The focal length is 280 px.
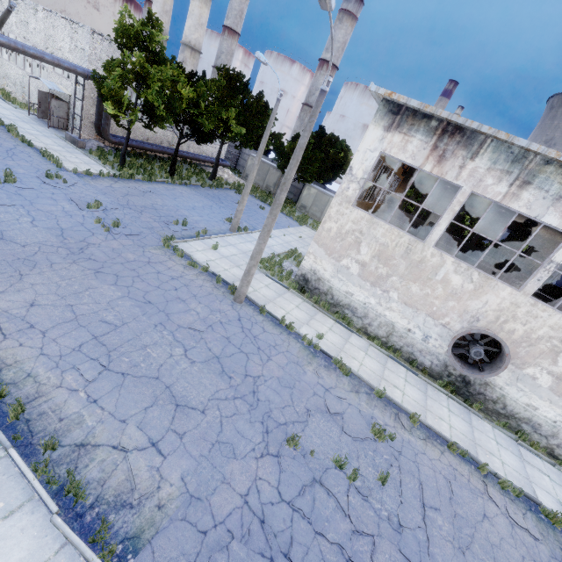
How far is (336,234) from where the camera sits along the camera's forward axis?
1432 centimetres

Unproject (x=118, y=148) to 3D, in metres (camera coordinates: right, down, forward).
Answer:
(-15.22, -12.41, 26.39)

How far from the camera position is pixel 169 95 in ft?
67.3

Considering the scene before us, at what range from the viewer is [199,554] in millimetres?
5109

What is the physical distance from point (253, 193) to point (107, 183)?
57.3ft

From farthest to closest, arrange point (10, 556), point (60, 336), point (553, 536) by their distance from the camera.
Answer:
point (553, 536), point (60, 336), point (10, 556)

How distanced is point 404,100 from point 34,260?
49.6 feet

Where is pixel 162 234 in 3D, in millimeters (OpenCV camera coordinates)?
(-6441, -2543, 15211)

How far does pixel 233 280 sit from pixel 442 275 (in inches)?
382

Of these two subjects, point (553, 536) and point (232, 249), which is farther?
point (232, 249)

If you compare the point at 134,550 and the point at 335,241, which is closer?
the point at 134,550

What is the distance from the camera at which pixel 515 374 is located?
12078mm

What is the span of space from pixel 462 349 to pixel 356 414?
261 inches

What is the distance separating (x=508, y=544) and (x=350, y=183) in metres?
13.6

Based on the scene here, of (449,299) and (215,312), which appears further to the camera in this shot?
(449,299)

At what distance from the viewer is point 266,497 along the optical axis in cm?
634

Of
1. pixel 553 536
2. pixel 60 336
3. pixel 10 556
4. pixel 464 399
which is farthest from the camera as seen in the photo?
pixel 464 399

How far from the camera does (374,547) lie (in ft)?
20.7

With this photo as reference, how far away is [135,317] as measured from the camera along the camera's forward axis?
9.35m

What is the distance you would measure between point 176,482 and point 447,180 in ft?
45.3

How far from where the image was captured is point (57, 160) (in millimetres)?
17391

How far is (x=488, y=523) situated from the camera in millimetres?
8070

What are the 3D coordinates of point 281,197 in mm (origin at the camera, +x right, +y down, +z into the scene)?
(16, -3117, 10445)
